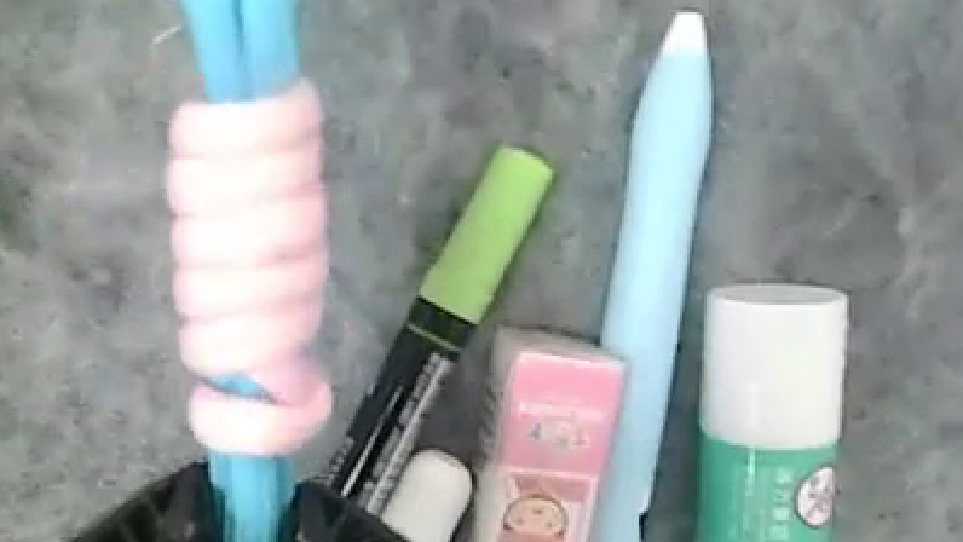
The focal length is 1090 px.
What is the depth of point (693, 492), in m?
0.179
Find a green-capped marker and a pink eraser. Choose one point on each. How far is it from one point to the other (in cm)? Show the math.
Green-capped marker: at (446, 318), depth ≈ 16.1 cm
Pink eraser: at (540, 487), depth ≈ 16.0 cm
Offset in the image plane ≈ 2.8 cm
Depth offset = 16.1 - 16.0 = 0.1 cm
Total distance = sqrt(offset in the image plane^2 + depth offset^2) = sqrt(2.8^2 + 0.1^2) = 2.8 cm
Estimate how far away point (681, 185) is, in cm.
16.1
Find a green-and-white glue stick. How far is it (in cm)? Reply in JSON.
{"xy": [765, 540], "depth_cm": 16.5}
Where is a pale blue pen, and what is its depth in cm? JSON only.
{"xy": [639, 371], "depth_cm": 16.4}
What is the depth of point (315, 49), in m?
0.158
